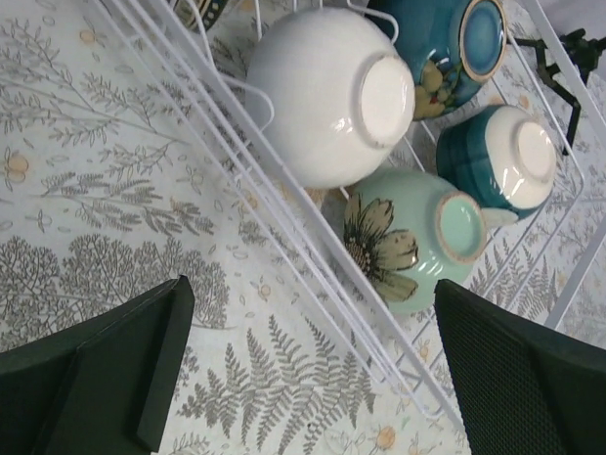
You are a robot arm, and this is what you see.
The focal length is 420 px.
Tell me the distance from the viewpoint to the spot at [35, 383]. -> 68 mm.
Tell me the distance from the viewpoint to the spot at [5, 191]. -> 248 mm.
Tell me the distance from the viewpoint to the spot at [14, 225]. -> 247 mm.
